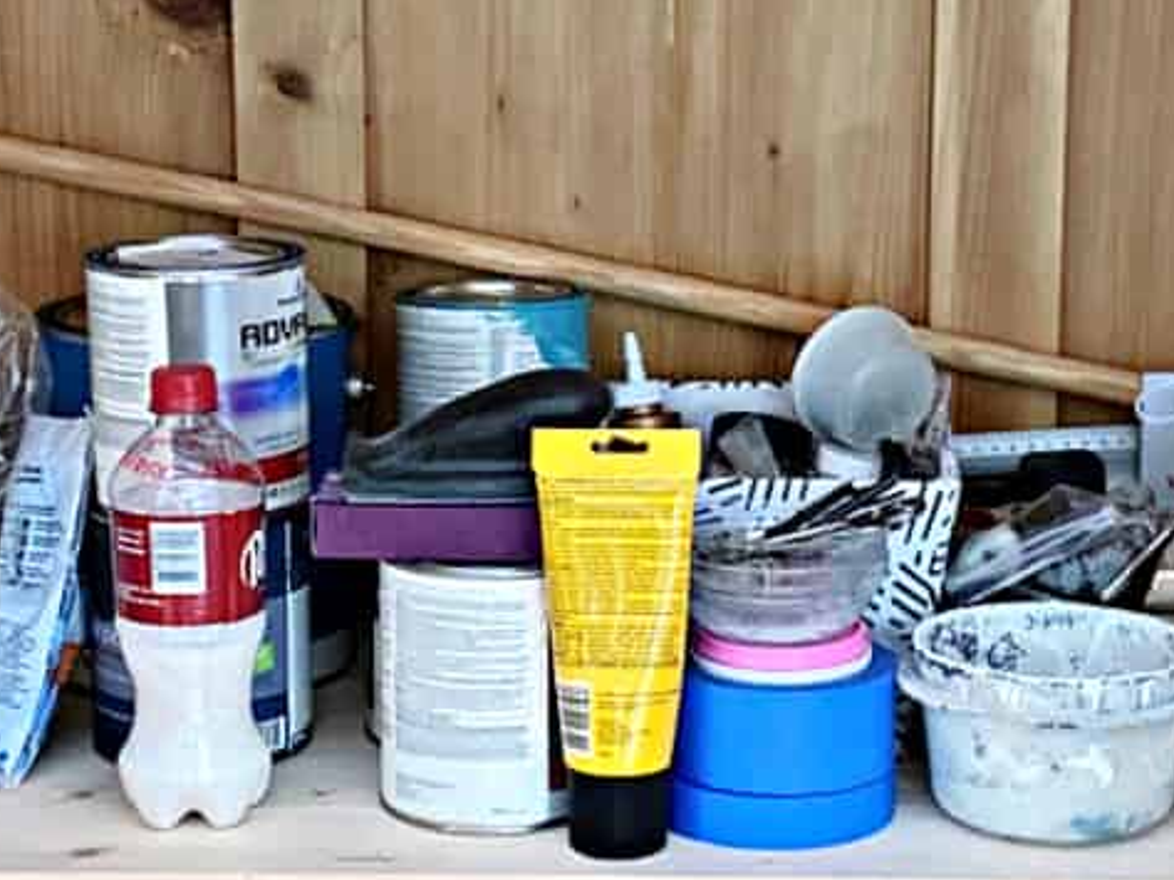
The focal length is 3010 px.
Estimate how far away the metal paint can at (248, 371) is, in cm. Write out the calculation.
Edges: (106, 251), (104, 504)
Physical size ≈ 12.9 cm
Size in pixels = √((106 − 104)² + (504 − 251)²) = 253 px
Depth = focal length × physical size ÷ size in pixels = 3010 × 12.9 ÷ 253 = 153.5 cm
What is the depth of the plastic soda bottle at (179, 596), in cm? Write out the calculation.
Edges: (182, 363), (194, 823)
Physical size ≈ 22.7 cm
Size in pixels = √((194 − 182)² + (823 − 363)²) = 460 px
Depth = focal length × physical size ÷ size in pixels = 3010 × 22.7 ÷ 460 = 148.5 cm
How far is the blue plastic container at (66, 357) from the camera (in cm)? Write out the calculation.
Edges: (57, 299), (65, 418)
Physical size ≈ 6.4 cm
Size in pixels = √((65 − 57)² + (418 − 299)²) = 119 px
Depth = focal length × physical size ÷ size in pixels = 3010 × 6.4 ÷ 119 = 161.9 cm
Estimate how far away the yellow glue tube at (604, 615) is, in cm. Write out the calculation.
Edges: (615, 418), (615, 865)
Physical size ≈ 21.5 cm
Size in pixels = 865 − 418 = 447 px
Depth = focal length × physical size ÷ size in pixels = 3010 × 21.5 ÷ 447 = 144.8 cm
